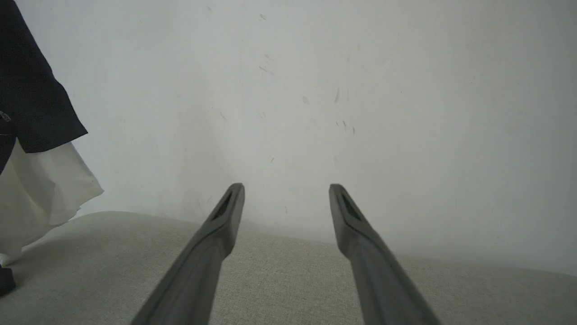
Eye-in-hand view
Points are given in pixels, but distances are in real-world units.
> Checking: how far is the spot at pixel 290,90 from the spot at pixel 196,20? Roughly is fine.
26 centimetres
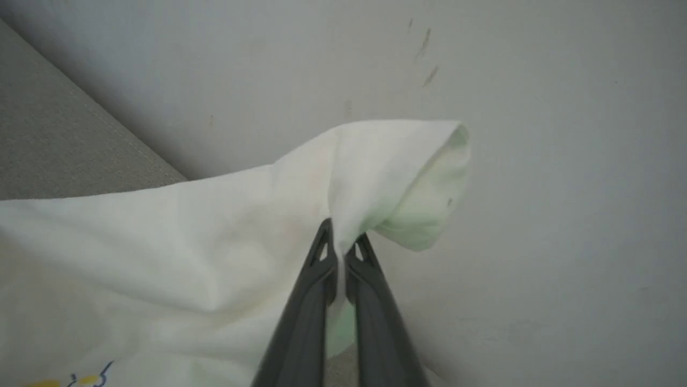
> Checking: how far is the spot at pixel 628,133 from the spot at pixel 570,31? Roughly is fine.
7 centimetres
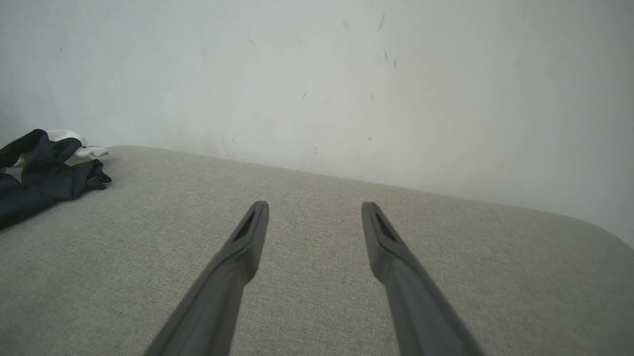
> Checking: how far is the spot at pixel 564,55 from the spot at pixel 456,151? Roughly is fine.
22 centimetres
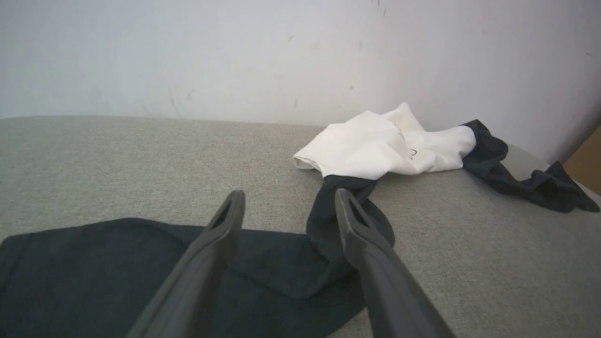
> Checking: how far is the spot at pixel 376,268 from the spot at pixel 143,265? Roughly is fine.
16 centimetres
